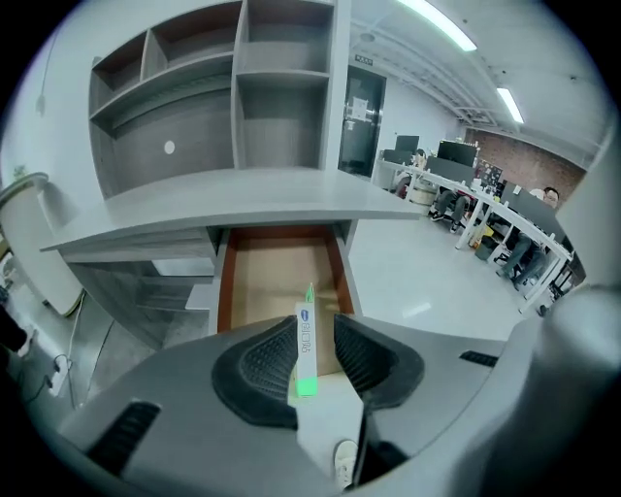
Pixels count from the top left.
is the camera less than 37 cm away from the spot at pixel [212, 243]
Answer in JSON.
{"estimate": true}

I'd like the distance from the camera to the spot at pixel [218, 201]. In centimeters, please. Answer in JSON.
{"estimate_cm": 15.8}

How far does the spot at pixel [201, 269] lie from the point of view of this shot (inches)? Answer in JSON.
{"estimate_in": 20.8}

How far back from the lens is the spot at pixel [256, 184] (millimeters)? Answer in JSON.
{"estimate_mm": 226}

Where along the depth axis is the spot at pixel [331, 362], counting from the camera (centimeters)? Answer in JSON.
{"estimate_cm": 18.5}

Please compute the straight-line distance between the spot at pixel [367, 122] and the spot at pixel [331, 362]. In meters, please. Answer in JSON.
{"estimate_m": 3.564}

